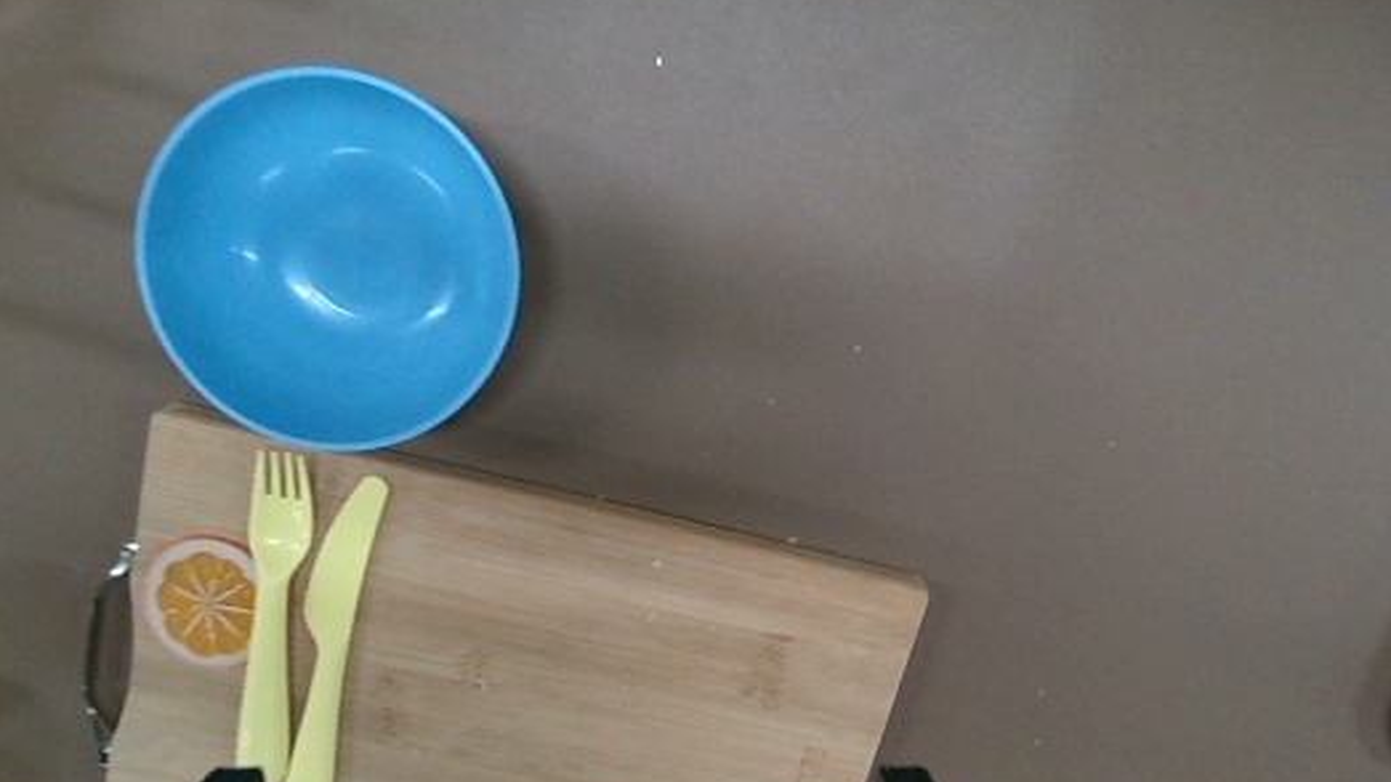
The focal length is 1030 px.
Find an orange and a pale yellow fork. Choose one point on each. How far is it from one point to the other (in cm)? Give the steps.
Orange: at (200, 581), depth ≈ 43.1 cm
Pale yellow fork: at (277, 527), depth ≈ 42.1 cm
Offset across the image ≈ 4.3 cm
Depth offset = 43.1 − 42.1 = 1.0 cm
Total distance = √(offset across the image² + depth offset²) = √(4.3² + 1.0²) = 4.4 cm
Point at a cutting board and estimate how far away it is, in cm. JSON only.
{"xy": [615, 714], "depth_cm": 44.9}
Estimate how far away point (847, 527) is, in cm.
44.0
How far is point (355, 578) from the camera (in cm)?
43.1
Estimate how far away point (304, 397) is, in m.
0.389
